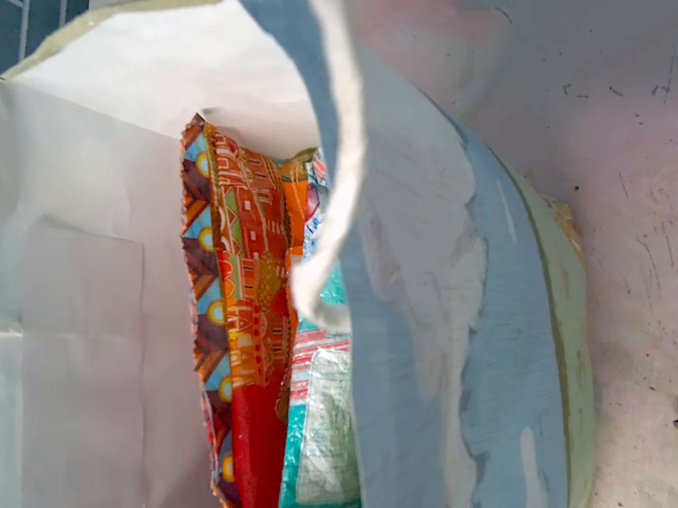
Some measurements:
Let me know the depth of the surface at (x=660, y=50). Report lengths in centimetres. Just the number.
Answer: 28.6
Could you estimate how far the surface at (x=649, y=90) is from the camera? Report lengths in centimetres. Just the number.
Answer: 28.6
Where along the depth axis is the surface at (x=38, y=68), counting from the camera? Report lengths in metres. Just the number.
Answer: 0.179
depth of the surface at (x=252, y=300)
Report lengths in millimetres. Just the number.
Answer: 186
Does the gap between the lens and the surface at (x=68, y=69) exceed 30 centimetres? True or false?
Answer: false
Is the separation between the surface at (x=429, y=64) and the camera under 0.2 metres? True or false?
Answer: false
